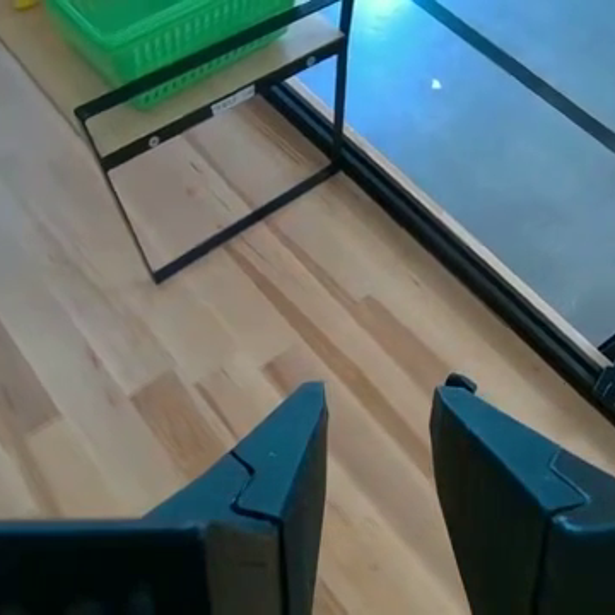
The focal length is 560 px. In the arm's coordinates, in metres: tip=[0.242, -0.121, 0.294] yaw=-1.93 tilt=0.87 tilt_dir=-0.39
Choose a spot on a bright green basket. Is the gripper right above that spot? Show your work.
Bright green basket: pixel (132, 35)
Where the gripper would land: (325, 557)
Offset right in the picture ≈ -0.115 m
Offset up in the picture ≈ 0.236 m
Picture right, in the arm's axes = (cos(yaw), sin(yaw)) = (cos(-1.93), sin(-1.93)) = (-0.352, -0.936)
Picture up, in the arm's axes = (-sin(yaw), cos(yaw)) = (0.936, -0.352)
Move = offset right * picture right + offset up * picture up = -0.115 * (-0.352, -0.936) + 0.236 * (0.936, -0.352) = (0.261, 0.025) m
Goal = tip + move = (0.242, -0.121) + (0.261, 0.025) = (0.503, -0.096) m
Length of the move = sqrt(0.261^2 + 0.025^2) = 0.262 m
Lined up (within 0.02 m)? 0.262 >= 0.02, so no
